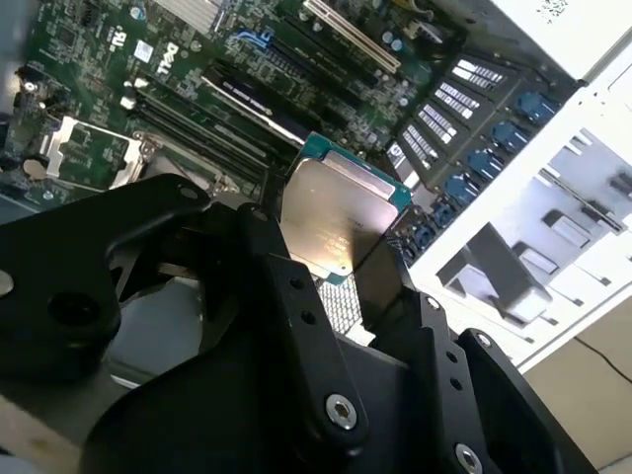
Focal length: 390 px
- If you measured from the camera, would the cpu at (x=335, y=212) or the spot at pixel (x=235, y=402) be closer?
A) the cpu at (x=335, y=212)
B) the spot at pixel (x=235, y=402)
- B
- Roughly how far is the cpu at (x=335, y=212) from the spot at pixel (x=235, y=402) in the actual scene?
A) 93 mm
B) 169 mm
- A
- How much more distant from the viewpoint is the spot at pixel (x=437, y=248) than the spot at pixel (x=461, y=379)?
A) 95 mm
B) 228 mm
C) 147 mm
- C
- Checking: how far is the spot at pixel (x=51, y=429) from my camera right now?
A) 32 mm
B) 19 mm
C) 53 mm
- C
